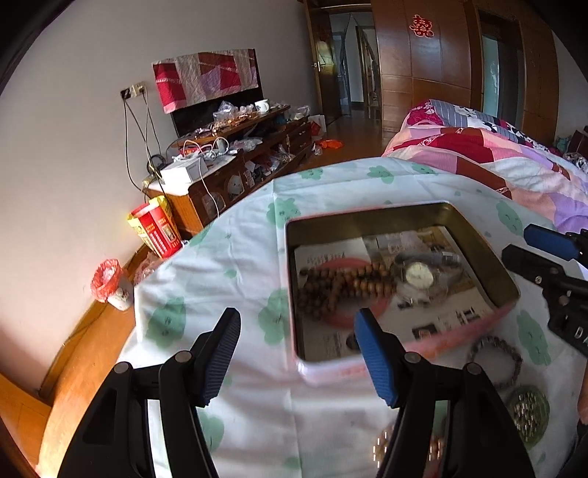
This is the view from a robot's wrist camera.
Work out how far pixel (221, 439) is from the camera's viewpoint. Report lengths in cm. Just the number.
11.4
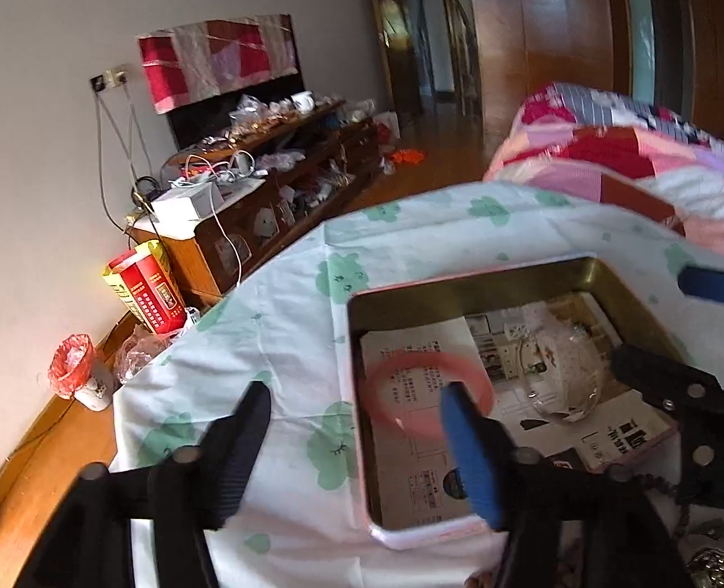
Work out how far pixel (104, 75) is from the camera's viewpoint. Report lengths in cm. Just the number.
81.5
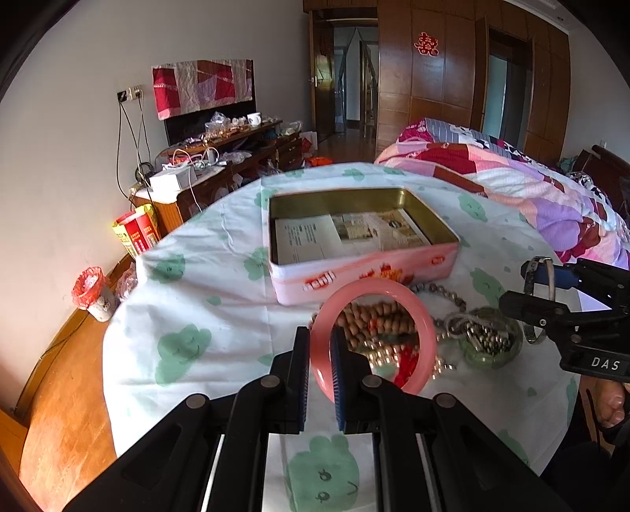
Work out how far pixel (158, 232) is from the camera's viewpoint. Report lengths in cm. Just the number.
112.9
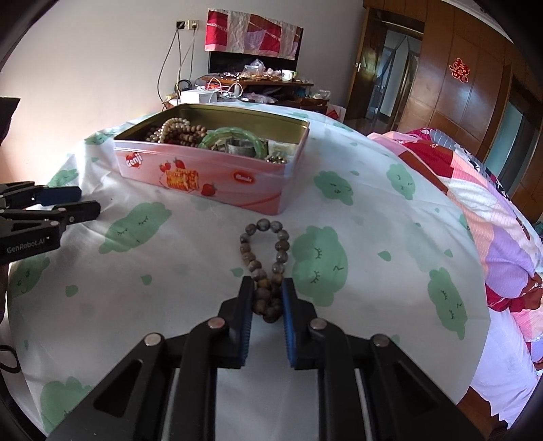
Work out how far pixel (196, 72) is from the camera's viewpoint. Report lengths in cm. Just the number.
115.5
